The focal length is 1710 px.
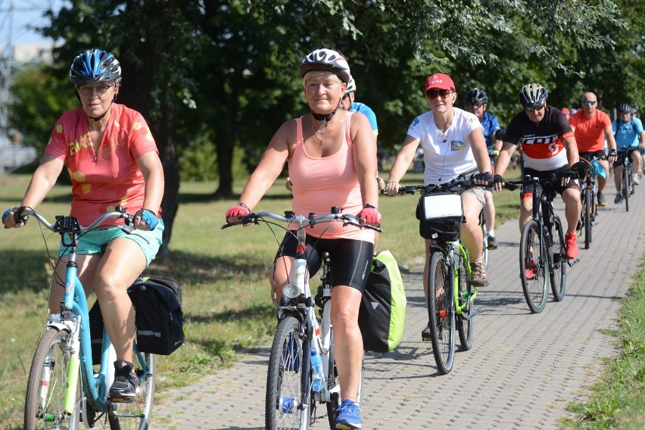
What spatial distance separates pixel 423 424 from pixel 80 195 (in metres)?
2.40

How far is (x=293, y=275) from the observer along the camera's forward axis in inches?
333

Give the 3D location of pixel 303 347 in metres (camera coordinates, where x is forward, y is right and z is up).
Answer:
(8.11, -0.09, -0.63)

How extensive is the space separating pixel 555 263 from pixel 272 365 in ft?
31.2

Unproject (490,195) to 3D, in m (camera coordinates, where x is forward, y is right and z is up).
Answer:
(22.64, 2.23, 0.26)

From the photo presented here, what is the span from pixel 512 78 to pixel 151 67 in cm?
884

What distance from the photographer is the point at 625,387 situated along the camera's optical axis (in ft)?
34.7

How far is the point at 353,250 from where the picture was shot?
8.60m

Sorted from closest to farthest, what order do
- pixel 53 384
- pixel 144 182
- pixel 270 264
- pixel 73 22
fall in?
pixel 53 384 < pixel 144 182 < pixel 270 264 < pixel 73 22

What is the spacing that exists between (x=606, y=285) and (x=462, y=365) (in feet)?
20.0

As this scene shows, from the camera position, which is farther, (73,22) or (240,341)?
(73,22)

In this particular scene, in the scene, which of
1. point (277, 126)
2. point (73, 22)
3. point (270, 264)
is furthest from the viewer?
point (277, 126)

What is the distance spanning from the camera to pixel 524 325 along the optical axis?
49.1ft

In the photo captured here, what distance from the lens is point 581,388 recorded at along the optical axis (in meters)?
10.9

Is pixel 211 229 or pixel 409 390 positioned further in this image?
pixel 211 229

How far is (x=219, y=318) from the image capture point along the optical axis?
17.4m

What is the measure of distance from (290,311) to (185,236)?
31748 millimetres

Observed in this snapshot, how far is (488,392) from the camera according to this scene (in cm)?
1104

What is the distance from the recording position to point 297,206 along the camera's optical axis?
8990 millimetres

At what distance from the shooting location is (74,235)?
8.38 metres

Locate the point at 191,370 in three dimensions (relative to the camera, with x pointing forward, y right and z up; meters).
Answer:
(12.93, -0.99, -1.18)

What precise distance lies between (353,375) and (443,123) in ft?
17.5

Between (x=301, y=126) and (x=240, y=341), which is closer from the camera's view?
(x=301, y=126)
